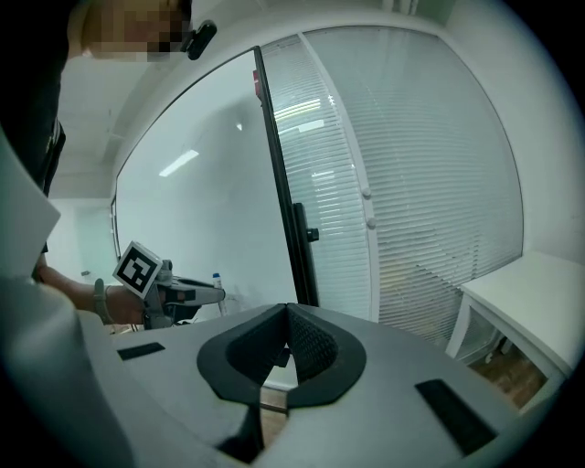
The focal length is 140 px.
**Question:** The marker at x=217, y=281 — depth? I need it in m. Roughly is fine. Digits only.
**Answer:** 0.25

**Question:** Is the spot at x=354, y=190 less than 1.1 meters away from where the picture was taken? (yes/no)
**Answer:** yes

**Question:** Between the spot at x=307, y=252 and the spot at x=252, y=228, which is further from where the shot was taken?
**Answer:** spot at x=252, y=228

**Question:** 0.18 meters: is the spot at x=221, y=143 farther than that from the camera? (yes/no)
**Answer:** yes

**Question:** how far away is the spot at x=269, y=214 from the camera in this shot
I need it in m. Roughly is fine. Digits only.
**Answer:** 0.25

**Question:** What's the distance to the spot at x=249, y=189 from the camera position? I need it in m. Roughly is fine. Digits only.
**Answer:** 0.26

